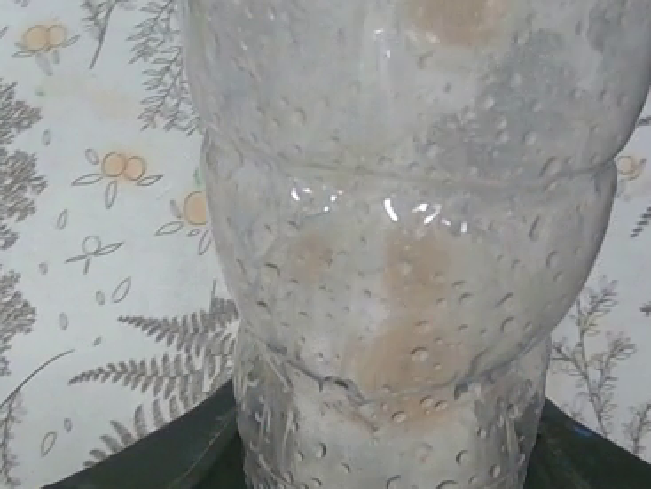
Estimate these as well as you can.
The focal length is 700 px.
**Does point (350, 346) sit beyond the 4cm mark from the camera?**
Yep

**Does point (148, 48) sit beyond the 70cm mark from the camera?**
Nope

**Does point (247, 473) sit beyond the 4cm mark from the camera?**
Yep

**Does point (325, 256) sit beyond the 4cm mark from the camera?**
Yep

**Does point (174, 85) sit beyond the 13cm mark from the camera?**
Yep

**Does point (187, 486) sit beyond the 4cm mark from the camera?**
Yep

